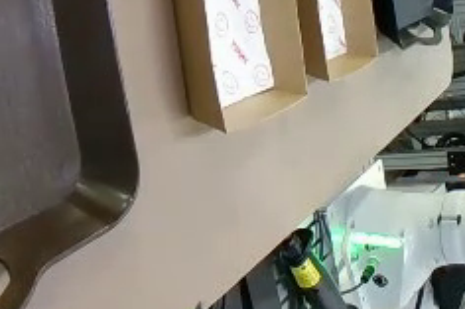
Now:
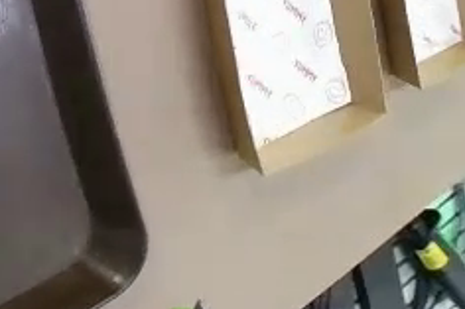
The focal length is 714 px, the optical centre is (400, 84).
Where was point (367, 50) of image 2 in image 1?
[289, 39]
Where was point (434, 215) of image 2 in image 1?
[307, 234]
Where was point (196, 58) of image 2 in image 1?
[162, 21]
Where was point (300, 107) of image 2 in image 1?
[235, 84]
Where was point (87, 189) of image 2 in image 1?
[80, 125]
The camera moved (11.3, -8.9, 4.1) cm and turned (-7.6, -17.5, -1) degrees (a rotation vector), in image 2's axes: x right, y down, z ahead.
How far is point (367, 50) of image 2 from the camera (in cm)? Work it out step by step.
In image 1: (289, 39)
Lens distortion: small
With the camera's turn undone = (289, 39) rotated by (7.6, 17.5, 1) degrees = (511, -58)
Shift in x = 511 - 367 = 144 px
Pixels from centre = 511 - 400 = 111 px
Depth = (focal length * move right - pixels from centre * move ahead) / shift = (714 * 11.3 - 111 * 4.1) / 144 = (8068.2 - 455.1) / 144 = 7613.1 / 144 = 52.9 cm
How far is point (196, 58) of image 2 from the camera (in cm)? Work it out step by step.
In image 1: (162, 21)
Lens distortion: too large to triangulate
Depth by eye ≈ 42.7 cm
